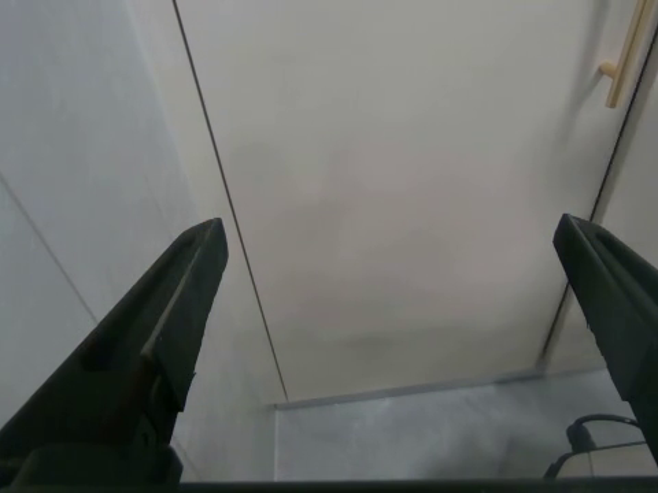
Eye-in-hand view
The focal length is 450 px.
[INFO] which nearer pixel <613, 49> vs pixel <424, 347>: Pixel <613, 49>
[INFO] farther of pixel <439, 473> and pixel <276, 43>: Pixel <439, 473>
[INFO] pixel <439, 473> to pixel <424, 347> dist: 194 mm
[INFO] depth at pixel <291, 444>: 677 mm
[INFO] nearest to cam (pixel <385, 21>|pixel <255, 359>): Pixel <385, 21>
